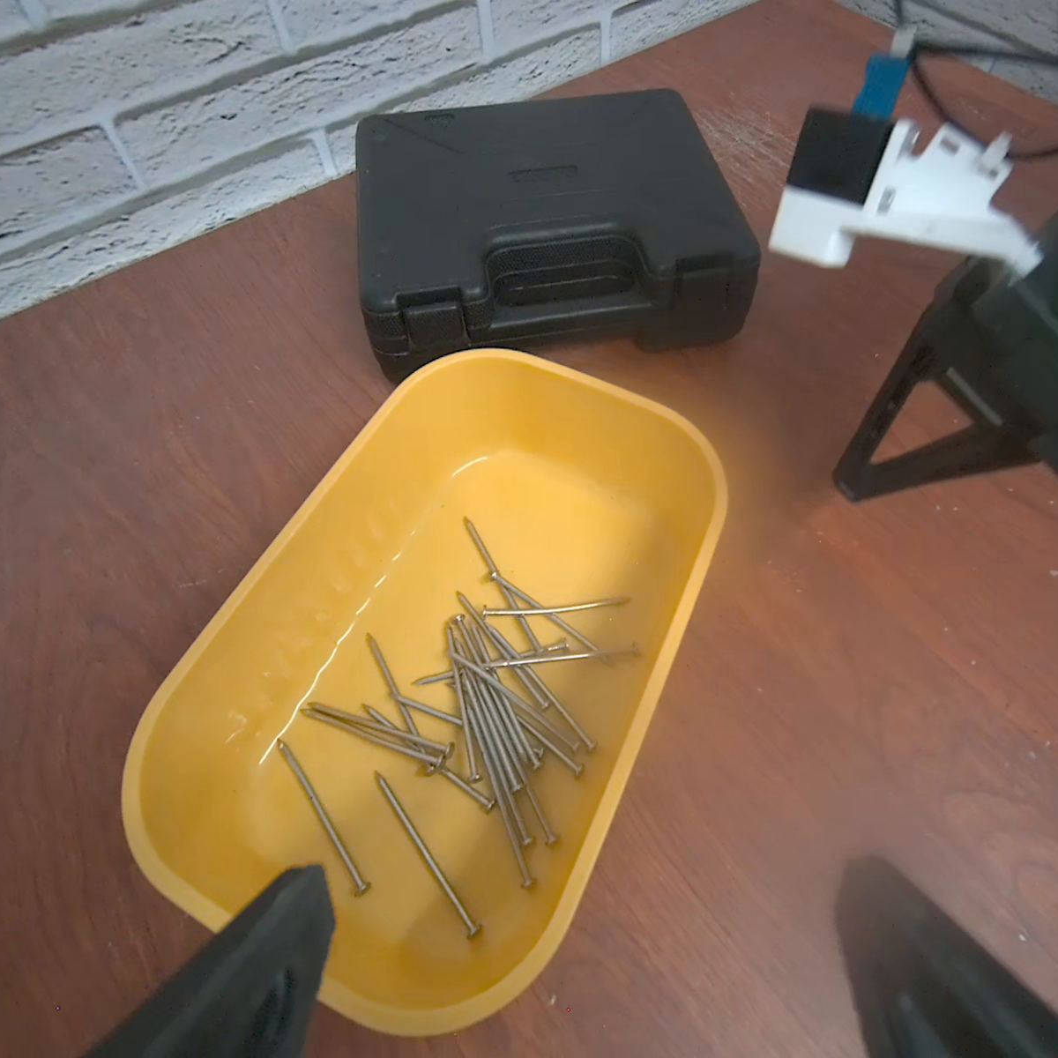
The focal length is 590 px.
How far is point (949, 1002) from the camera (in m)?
0.066
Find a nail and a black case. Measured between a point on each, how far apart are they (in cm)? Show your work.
Nail: pixel (287, 755), depth ≈ 26.4 cm
Black case: pixel (552, 218), depth ≈ 35.0 cm
Offset in the image plane ≈ 29.1 cm
Depth offset = 35.0 - 26.4 = 8.6 cm
Total distance = √(offset in the image plane² + depth offset²) = √(29.1² + 8.6²) = 30.3 cm
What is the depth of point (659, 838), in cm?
25.6
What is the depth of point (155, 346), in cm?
39.6
